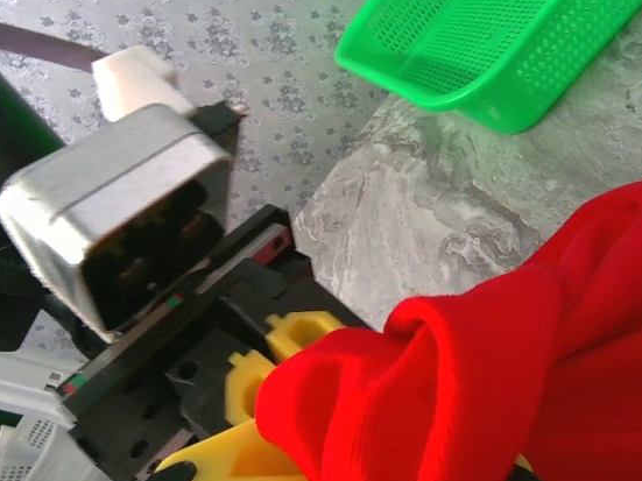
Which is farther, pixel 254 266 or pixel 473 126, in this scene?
pixel 473 126

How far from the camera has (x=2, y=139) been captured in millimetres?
150

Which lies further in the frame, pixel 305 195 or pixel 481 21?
pixel 305 195

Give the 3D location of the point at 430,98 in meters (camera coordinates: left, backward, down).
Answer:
(-0.095, -0.389, -0.123)

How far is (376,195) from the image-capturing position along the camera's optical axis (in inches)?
22.11

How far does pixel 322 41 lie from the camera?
2.221 ft

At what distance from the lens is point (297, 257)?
191mm

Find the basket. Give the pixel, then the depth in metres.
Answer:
[508, 28], 0.512 metres

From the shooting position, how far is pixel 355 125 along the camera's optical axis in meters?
0.75

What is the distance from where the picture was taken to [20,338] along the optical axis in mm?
220

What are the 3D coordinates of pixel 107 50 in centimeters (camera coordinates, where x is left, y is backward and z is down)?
(27.9, -59.8, -24.9)

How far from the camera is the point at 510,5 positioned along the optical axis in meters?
0.53

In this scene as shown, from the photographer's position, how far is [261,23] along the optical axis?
0.64m

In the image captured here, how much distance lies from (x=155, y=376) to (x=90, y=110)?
591 millimetres

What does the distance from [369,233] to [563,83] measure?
9.82 inches

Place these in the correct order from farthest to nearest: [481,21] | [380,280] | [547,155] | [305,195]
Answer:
[305,195], [481,21], [380,280], [547,155]

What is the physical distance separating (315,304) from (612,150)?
311 millimetres

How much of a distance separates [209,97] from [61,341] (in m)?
0.43
